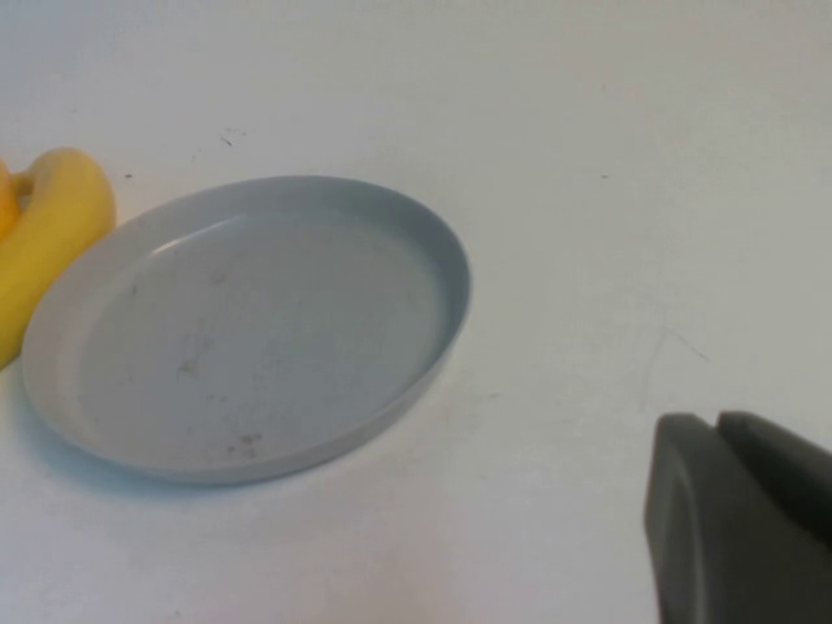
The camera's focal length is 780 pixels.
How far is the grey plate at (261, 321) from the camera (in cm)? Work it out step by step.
Physical size ≈ 18.6 cm
Opposite edges: (28, 396), (467, 266)
Size in pixels = √((467 - 28)² + (396 - 266)²) = 458 px
Distance = focal length × physical size / size in pixels = 780 × 18.6 / 458 = 31.7 cm
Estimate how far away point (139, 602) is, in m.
0.249
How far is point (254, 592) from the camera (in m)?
0.249
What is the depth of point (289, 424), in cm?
29.9
